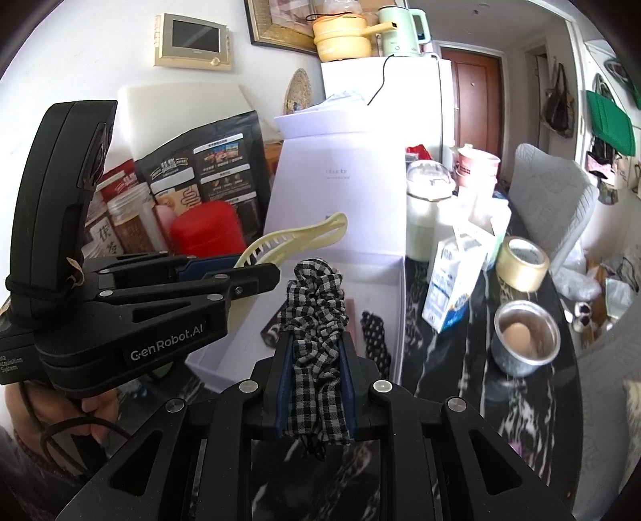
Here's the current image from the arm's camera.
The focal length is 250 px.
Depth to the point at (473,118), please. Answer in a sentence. The camera sees the point at (473,118) at a depth of 2474 millimetres.
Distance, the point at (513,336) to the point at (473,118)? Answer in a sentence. From the point at (513,336) to the point at (473,118) it is 3814 millimetres.
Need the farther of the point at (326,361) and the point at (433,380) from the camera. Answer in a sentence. When the point at (326,361) and the point at (433,380) are compared by camera distance, the farther is the point at (433,380).
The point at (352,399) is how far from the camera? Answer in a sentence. From the viewpoint of this photo, the point at (352,399) is 75 millimetres away.
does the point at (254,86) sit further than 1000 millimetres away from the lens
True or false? False
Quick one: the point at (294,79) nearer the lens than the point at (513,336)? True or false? False
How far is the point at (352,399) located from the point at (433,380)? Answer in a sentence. In the real scene, the point at (352,399) and the point at (433,380) are separated by 222 millimetres, point to point.
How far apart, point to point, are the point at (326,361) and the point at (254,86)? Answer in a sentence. The distance of the point at (326,361) from the point at (254,86) is about 790 millimetres.
